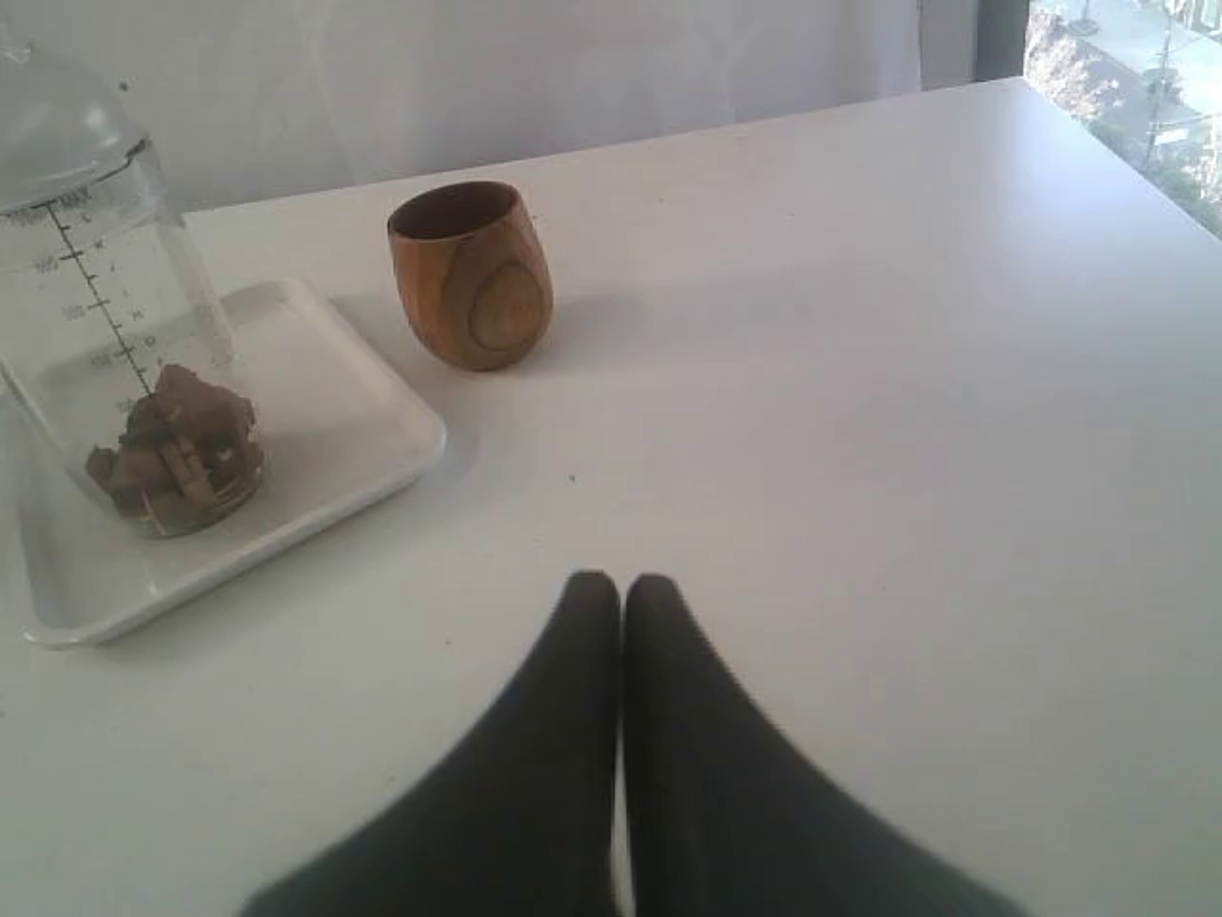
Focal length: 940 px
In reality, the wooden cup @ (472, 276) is 0.079 meters wide.
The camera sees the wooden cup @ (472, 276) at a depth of 0.470 meters.
